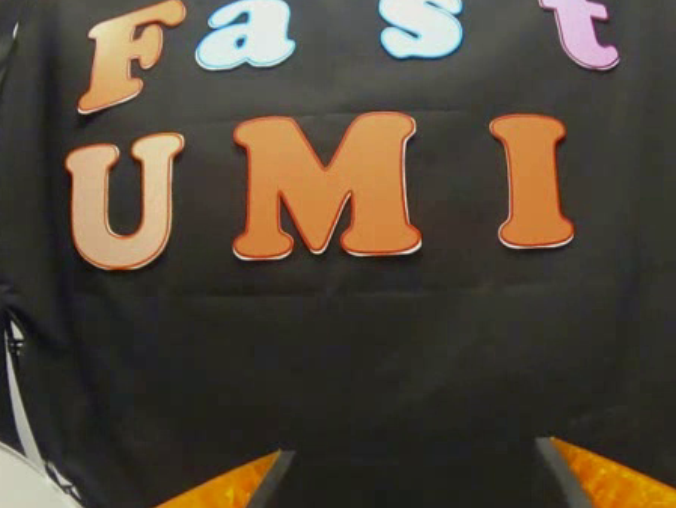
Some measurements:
nearer the camera, the spot at pixel column 605, row 431 or the spot at pixel column 14, row 406 ... spot at pixel column 605, row 431
the spot at pixel column 559, row 30 → the spot at pixel column 71, row 257 length (metres) ... 1.25
the spot at pixel column 315, row 367 depth (from camera) (metres) ... 0.89
range to the spot at pixel column 599, row 124 (metres) ... 0.91
the spot at pixel column 559, row 30 z-depth (metres) ... 0.95
est. distance the spot at pixel column 605, row 431 to the spot at pixel column 599, row 124 (metres) ... 0.74
